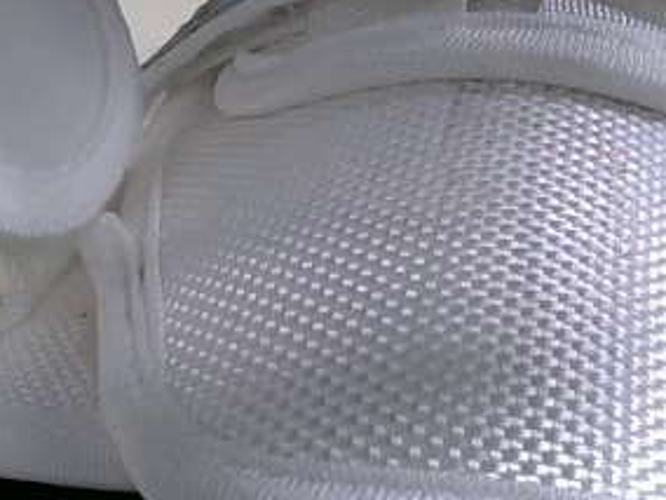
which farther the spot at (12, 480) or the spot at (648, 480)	the spot at (12, 480)
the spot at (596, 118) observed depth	3.7 in
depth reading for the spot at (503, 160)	3.4 in
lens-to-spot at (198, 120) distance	4.3 in
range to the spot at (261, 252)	3.3 in
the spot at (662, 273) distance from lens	3.1 in
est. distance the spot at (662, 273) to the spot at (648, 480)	0.9 in
